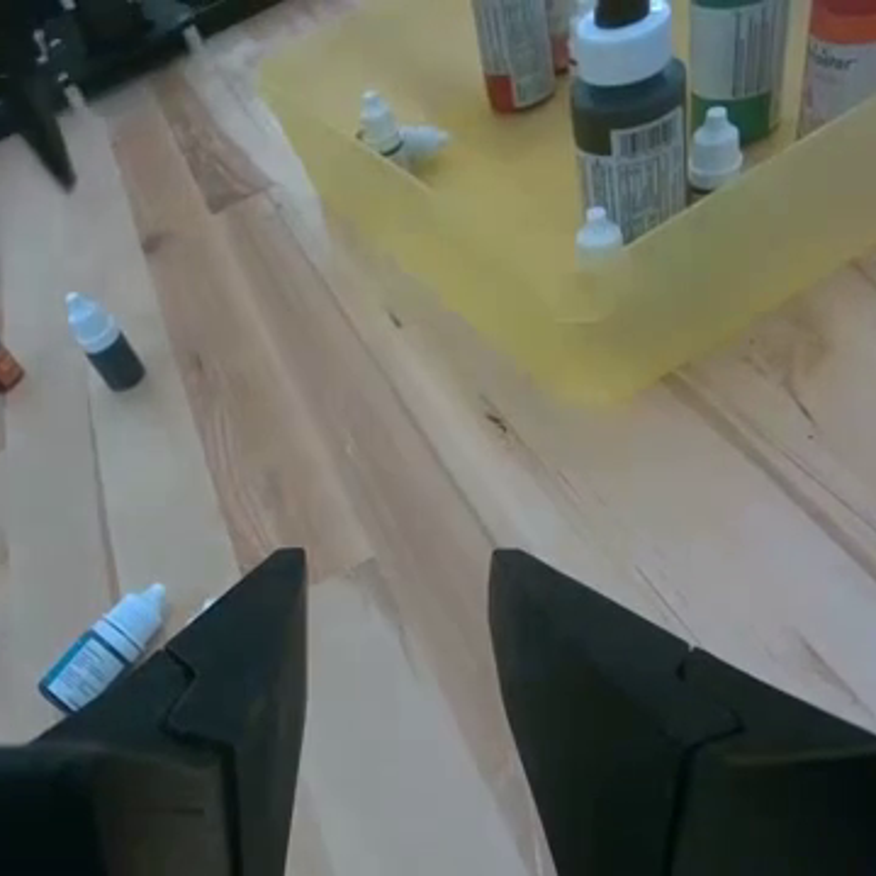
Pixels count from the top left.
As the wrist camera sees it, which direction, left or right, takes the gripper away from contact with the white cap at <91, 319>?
right
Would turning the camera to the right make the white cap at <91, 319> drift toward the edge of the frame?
yes
